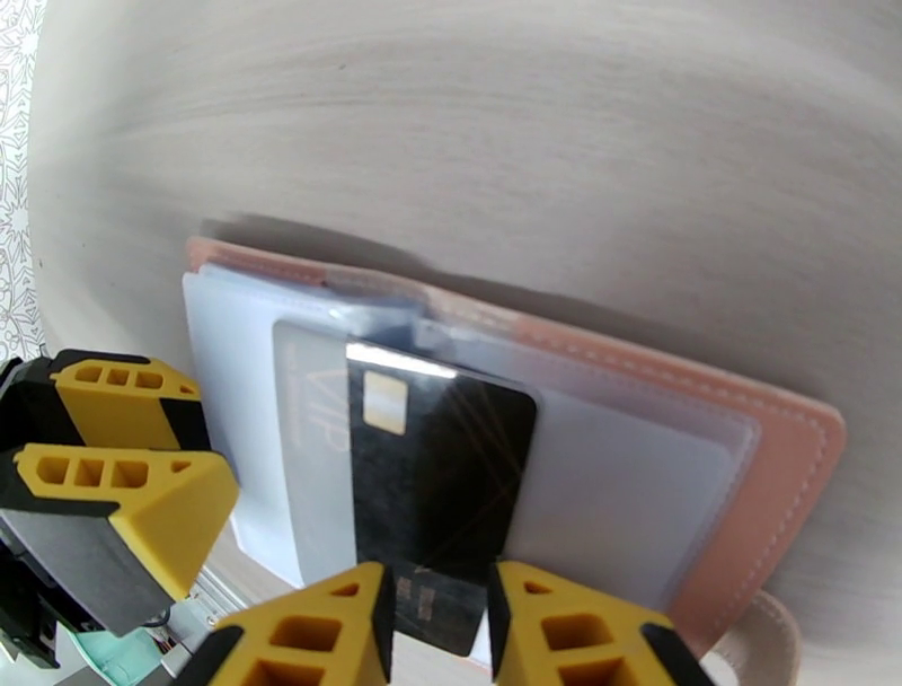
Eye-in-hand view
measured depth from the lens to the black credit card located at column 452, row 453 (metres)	0.083
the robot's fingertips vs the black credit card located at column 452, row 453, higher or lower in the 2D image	lower
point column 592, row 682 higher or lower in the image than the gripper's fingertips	lower
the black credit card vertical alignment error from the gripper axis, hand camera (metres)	up 0.031
